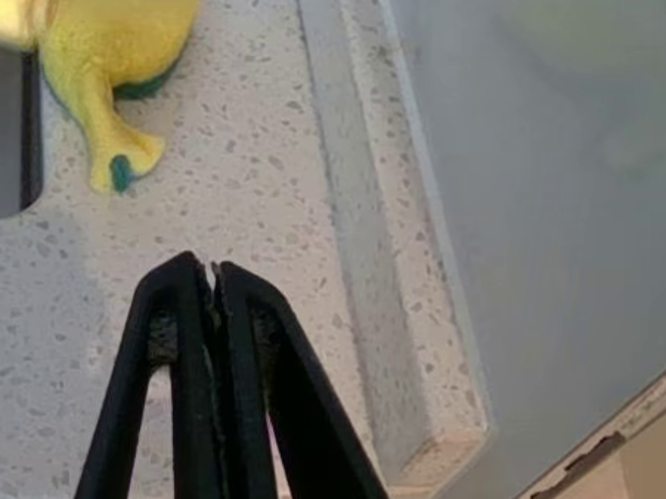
Estimate, in the real 3D scene, the distance from the surface at column 514, row 372 to the surface at column 43, row 476.
A. 6.9cm B. 13.4cm
B
The surface at column 43, row 476 — depth?
A. 46.8cm B. 26.6cm
B
What's the length of the vector from the surface at column 544, row 101 to the surface at column 409, row 309?
A. 6.6cm B. 10.4cm
A
Which sits closer to the camera, the surface at column 409, row 309 or the surface at column 544, row 101, in this frame?
A. the surface at column 409, row 309 B. the surface at column 544, row 101
B
Calculate the distance from the surface at column 473, row 183 to the surface at column 369, row 369.
A. 3.7cm B. 6.4cm
B
What's nearer the camera in this picture, the surface at column 514, row 372 or the surface at column 369, row 369?
A. the surface at column 514, row 372 B. the surface at column 369, row 369
A
Quick one: the surface at column 473, row 183 or the surface at column 581, row 265, which is farther out from the camera?
A. the surface at column 581, row 265 B. the surface at column 473, row 183
B
